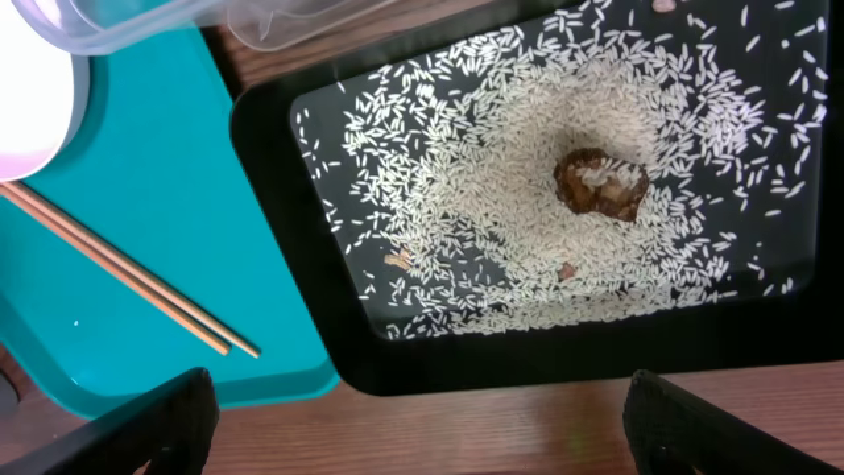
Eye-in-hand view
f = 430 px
Query: Is the gripper currently to the right of the black tray at 774,330, so that it must move left?
Result: no
Query: Tell me how much farther the gripper must advance to line up with the black tray at 774,330.
Result: approximately 107 mm
